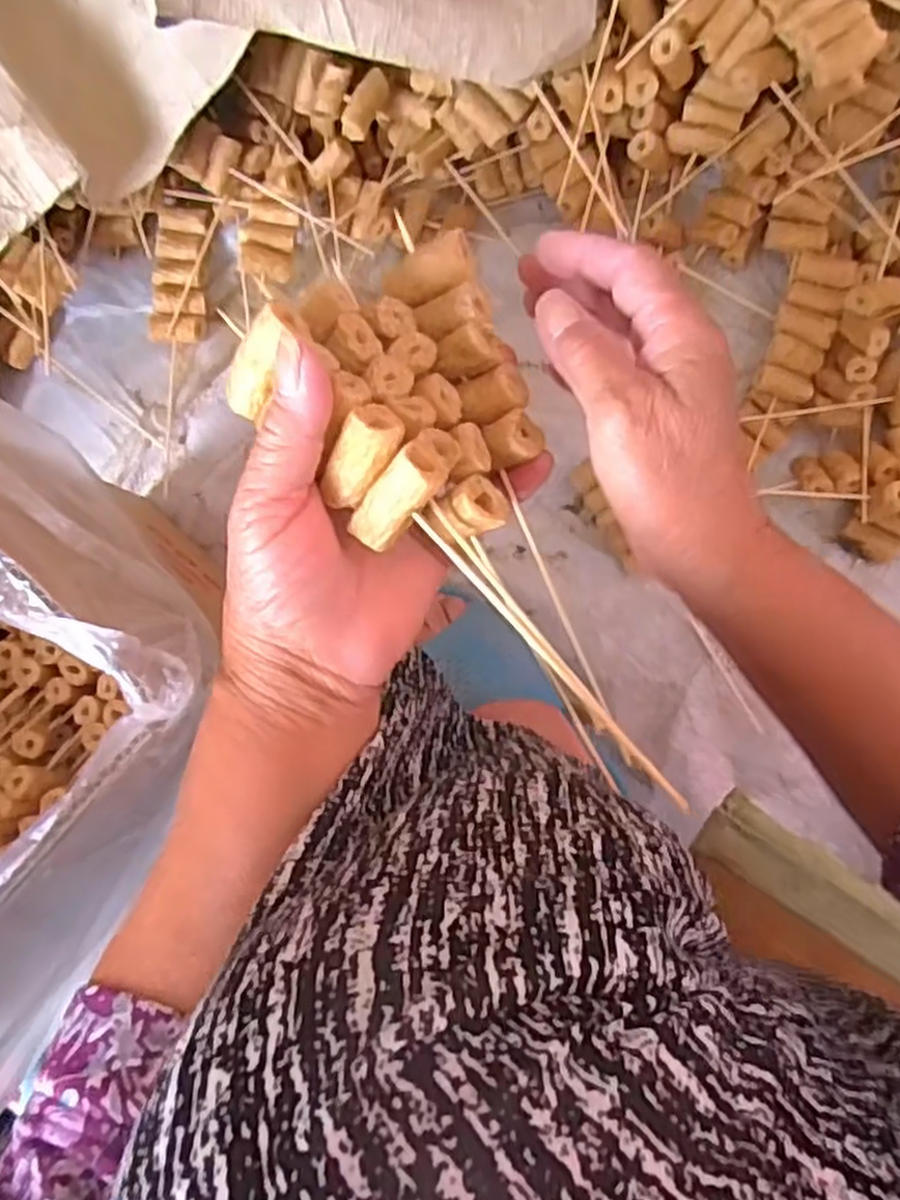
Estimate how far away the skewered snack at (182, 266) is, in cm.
61.2
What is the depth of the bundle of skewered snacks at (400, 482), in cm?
29.1
